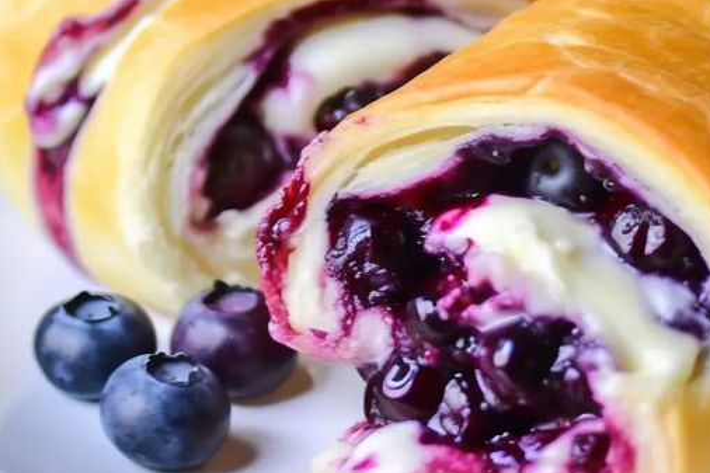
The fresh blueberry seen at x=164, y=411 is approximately 1.5 cm in width.
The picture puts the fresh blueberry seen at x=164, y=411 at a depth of 31.9 cm.
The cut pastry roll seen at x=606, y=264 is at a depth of 30.6 cm.
